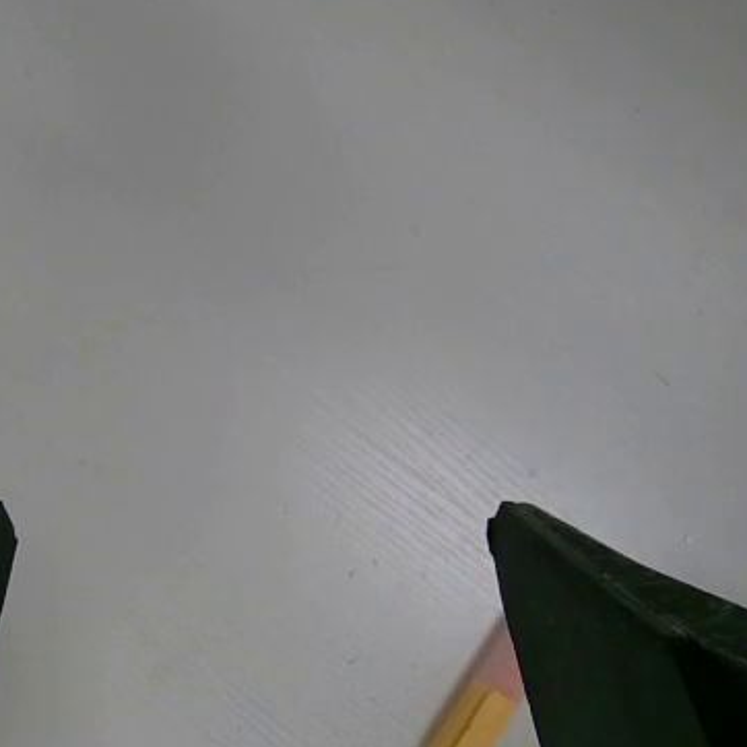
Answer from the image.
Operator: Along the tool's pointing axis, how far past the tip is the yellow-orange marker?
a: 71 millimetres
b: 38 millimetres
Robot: b
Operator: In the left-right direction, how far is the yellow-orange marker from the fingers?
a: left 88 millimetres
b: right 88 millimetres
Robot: b
